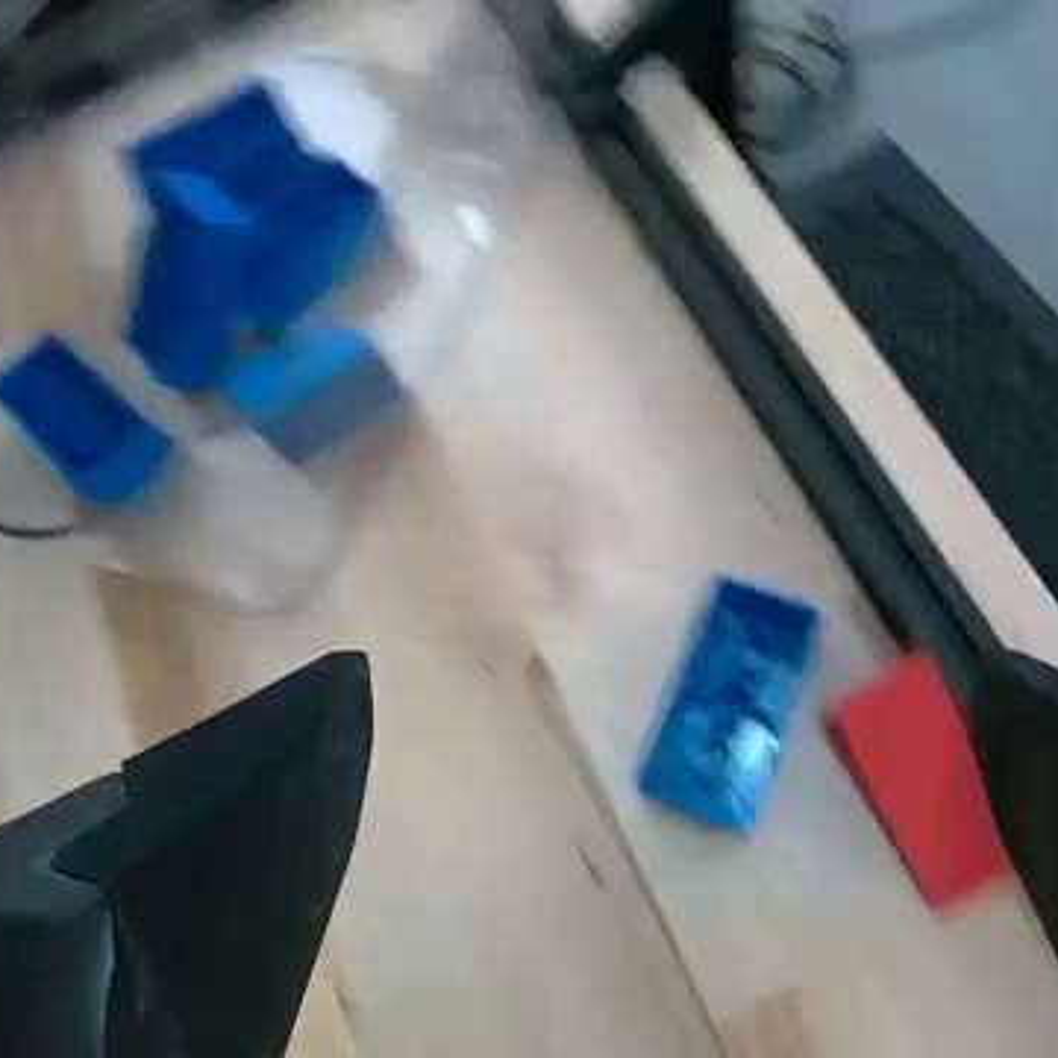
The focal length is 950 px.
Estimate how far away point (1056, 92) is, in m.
1.353
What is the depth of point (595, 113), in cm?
34.0
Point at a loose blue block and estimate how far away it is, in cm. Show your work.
Position in the image: (730, 700)
Edges: (688, 819), (774, 590)
Size in the image = sqrt((774 - 688)^2 + (819 - 590)^2) = 245 px
Physical size: about 6.6 cm
Distance = focal length * physical size / size in the image = 950 * 6.6 / 245 = 25.6 cm
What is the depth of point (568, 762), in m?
0.279
